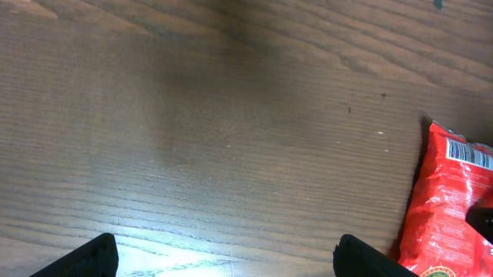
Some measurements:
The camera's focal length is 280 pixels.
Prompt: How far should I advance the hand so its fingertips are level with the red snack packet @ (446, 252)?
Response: Around 10.6 centimeters to go.

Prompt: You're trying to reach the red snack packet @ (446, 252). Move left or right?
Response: Right, no doubt.

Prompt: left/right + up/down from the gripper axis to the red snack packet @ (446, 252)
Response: The gripper should go 19.6 centimeters to the right and 11.2 centimeters down.

